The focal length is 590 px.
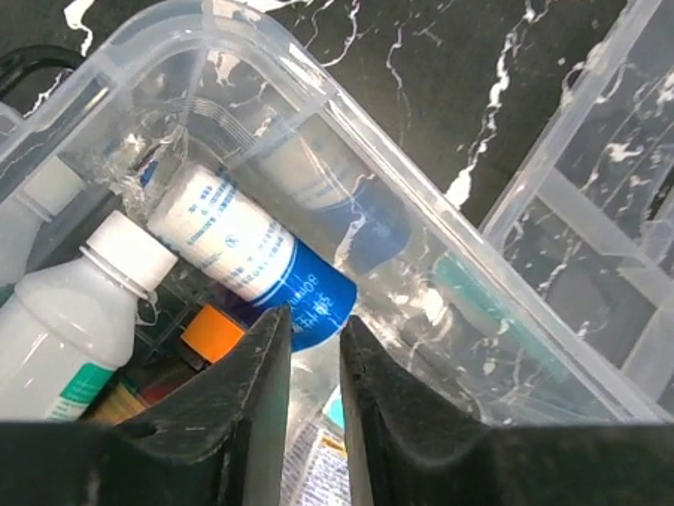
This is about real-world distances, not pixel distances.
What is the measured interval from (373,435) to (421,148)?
8.21 inches

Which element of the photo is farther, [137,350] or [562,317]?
[562,317]

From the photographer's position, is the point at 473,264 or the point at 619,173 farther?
the point at 619,173

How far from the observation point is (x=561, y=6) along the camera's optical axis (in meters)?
0.29

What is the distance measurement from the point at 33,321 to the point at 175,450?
13.8 centimetres

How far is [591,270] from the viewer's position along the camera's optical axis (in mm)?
301

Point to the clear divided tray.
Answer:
(659, 221)

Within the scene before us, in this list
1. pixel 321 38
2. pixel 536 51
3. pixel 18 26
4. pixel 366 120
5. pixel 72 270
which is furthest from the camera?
pixel 536 51

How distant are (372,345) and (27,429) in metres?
0.09

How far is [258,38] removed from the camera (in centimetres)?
12.4

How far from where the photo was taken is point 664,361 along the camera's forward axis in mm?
317

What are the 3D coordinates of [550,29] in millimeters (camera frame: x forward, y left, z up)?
(292, -106, 111)

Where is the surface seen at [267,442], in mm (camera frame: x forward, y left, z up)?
(94, 11, -31)

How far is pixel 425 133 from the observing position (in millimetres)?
271

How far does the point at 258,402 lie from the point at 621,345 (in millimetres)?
272

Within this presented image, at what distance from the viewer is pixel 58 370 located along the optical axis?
0.598 feet

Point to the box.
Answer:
(346, 132)

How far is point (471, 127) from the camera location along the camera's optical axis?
0.914ft

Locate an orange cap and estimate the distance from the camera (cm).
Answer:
[212,332], 20.8 cm

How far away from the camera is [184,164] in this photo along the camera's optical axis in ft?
0.70

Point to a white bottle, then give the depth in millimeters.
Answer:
(243,244), 210 millimeters
